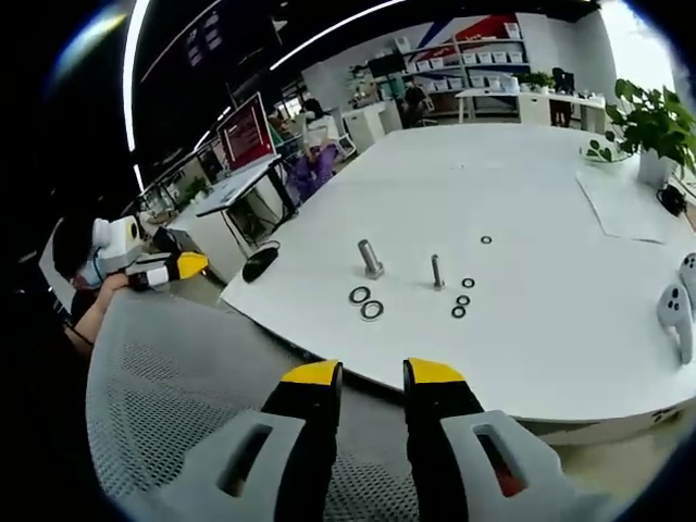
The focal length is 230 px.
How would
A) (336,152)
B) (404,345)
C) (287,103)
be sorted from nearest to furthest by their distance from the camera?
(404,345), (336,152), (287,103)

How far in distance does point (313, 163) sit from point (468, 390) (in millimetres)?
2513

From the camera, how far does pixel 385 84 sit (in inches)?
125.44

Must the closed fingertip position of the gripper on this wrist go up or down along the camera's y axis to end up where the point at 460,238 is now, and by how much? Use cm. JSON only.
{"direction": "up", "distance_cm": 9.4}

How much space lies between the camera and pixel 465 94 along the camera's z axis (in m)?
2.22

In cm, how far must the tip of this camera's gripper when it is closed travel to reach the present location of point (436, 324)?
18.0

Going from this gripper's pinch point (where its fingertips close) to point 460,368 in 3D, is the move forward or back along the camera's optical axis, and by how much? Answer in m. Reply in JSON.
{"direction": "forward", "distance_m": 0.101}

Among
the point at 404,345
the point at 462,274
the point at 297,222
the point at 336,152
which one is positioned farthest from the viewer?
the point at 336,152

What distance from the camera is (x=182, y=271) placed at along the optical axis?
0.25m

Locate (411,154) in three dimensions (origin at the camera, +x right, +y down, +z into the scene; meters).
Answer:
(0.180, -0.390, 0.774)

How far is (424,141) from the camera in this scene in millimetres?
856

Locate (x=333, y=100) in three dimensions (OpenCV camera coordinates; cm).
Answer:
(-69.1, -372.3, 437.8)

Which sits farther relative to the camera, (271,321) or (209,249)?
(209,249)

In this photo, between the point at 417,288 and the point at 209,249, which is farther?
the point at 209,249

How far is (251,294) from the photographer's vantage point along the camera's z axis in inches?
18.79

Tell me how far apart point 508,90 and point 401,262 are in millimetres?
3235

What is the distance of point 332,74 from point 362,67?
744 mm

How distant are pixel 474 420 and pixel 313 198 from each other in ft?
2.55

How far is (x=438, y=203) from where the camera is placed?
1.582ft

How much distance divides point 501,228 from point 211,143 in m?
5.81

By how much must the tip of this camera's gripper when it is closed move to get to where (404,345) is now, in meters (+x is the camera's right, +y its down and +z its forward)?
(0.042, 0.054, 0.150)

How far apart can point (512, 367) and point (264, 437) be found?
263 millimetres

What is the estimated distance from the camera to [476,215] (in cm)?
41.0

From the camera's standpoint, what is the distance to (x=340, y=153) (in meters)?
2.39

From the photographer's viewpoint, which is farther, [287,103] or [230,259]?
[287,103]

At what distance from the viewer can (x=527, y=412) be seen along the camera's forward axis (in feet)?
0.51

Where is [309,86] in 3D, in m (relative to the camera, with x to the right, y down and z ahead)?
(-1.289, -4.185, 4.245)
